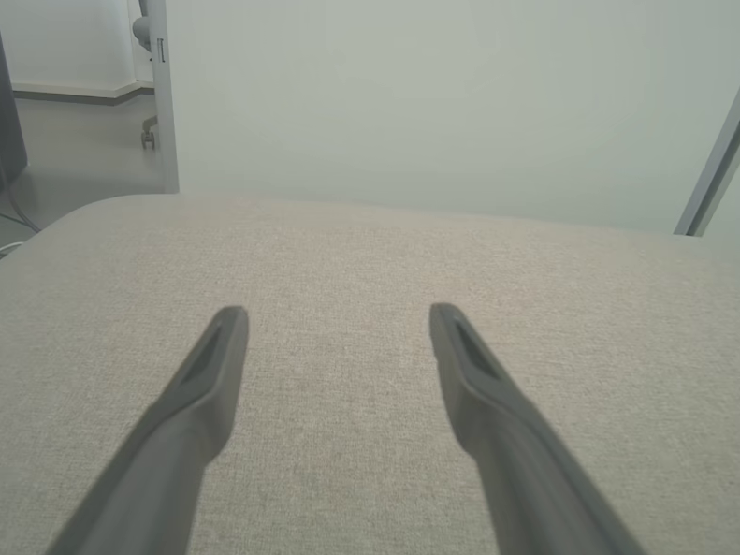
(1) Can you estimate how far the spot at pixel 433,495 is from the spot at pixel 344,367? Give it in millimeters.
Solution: ~90 millimeters
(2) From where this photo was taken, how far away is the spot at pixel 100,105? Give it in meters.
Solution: ~2.465 meters
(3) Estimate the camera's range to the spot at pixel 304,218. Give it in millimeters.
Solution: ~483 millimeters
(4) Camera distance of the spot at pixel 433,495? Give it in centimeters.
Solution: ~23.2 centimeters
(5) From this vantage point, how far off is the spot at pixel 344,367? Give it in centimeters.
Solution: ~29.0 centimeters
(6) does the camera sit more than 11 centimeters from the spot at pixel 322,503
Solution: yes
